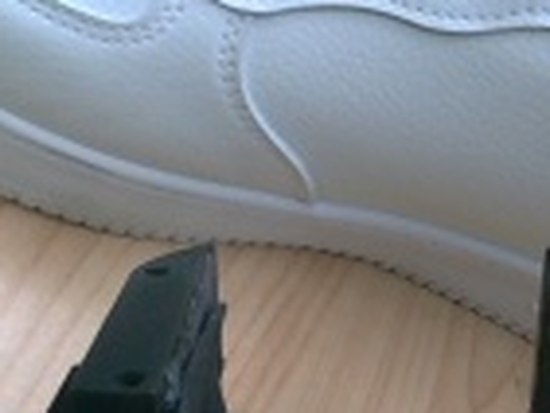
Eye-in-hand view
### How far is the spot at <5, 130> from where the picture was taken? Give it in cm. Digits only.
18.5

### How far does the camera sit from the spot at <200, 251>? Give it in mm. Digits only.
110

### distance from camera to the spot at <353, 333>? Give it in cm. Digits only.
21.4

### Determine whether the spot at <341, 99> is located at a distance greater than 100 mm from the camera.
Yes.

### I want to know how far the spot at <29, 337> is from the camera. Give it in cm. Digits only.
18.6

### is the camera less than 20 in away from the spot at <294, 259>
Yes.

